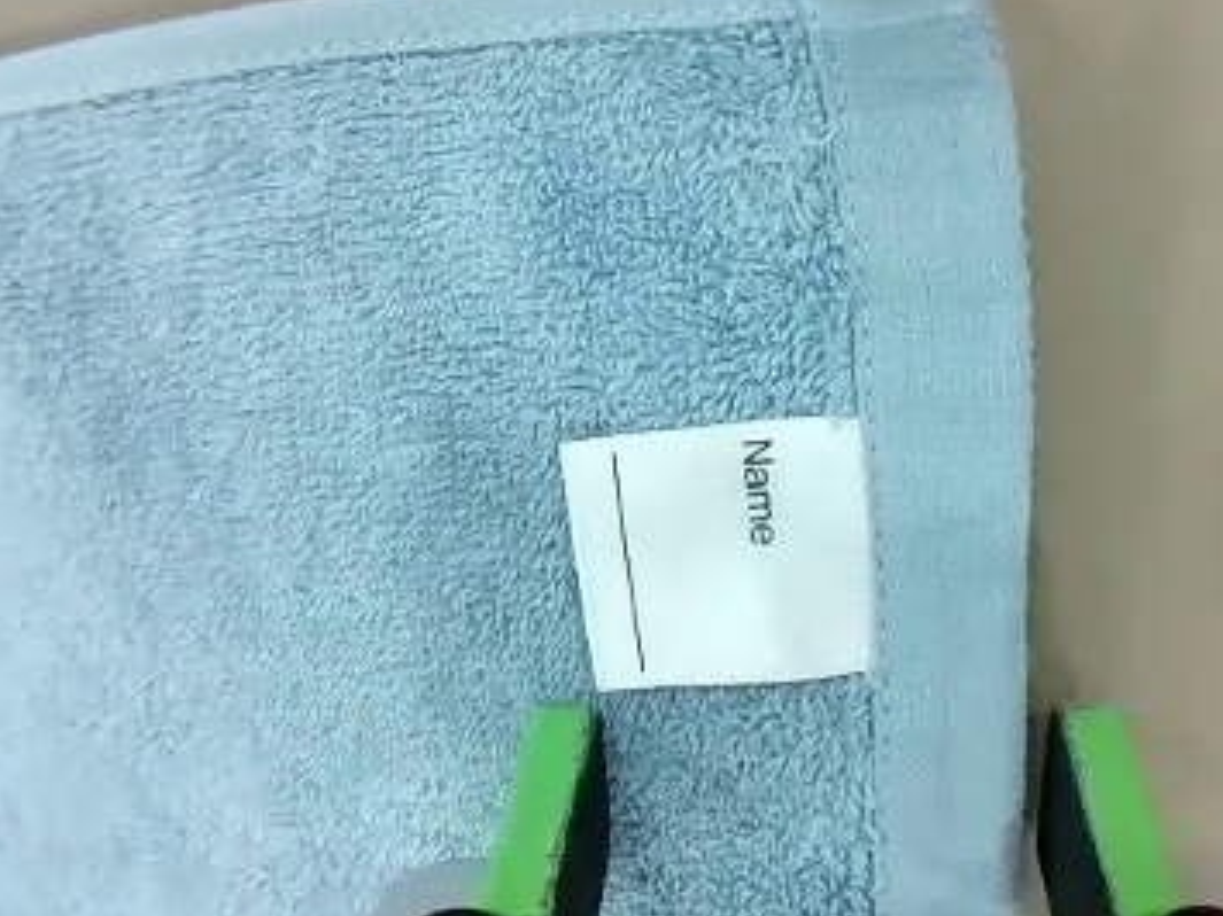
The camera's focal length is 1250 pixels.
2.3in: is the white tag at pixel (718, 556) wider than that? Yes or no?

no

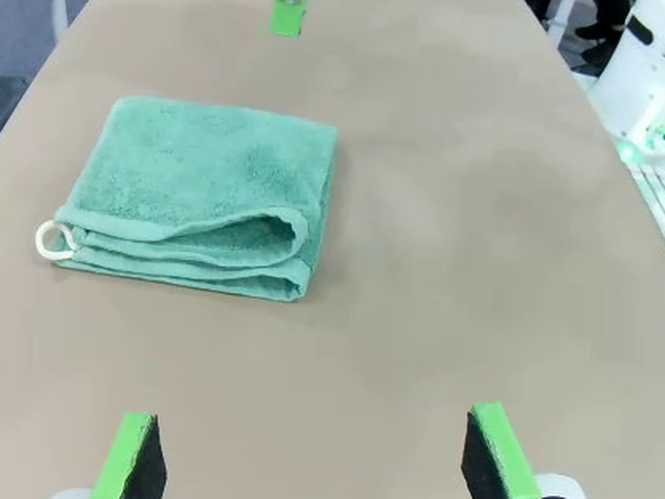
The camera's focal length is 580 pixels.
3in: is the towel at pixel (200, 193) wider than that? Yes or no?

yes

